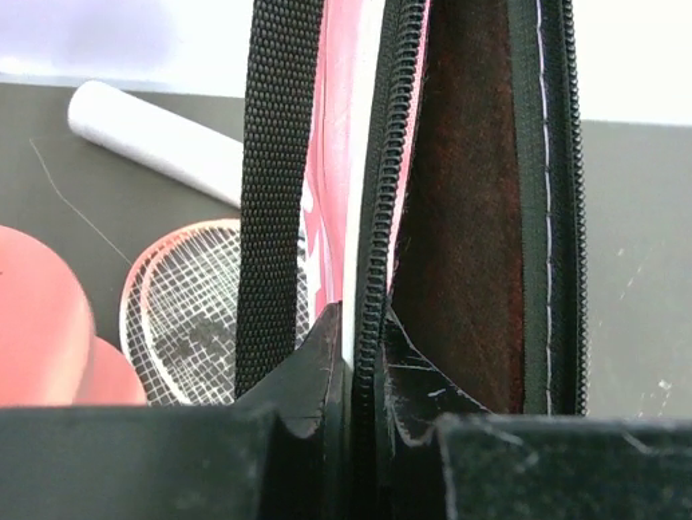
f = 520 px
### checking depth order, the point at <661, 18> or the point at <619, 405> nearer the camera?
point at <619, 405>

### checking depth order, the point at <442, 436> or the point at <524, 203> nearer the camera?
point at <442, 436>

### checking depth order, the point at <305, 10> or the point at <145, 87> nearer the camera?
point at <305, 10>

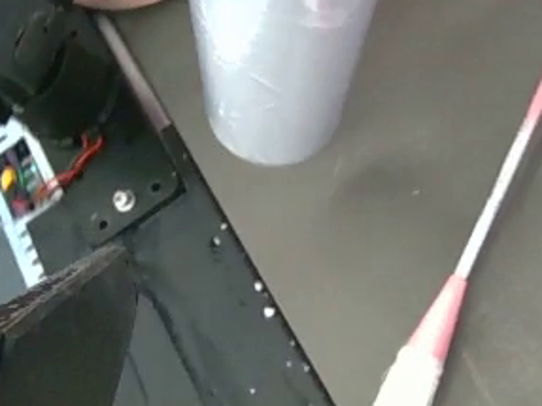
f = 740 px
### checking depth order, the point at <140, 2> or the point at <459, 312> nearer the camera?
point at <459, 312>

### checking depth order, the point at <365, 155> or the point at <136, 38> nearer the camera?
point at <365, 155>

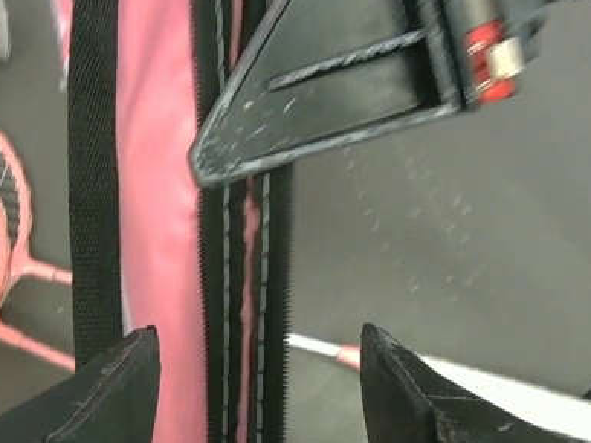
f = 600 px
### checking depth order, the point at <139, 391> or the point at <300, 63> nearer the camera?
point at <139, 391>

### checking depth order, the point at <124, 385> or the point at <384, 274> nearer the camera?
point at <124, 385>

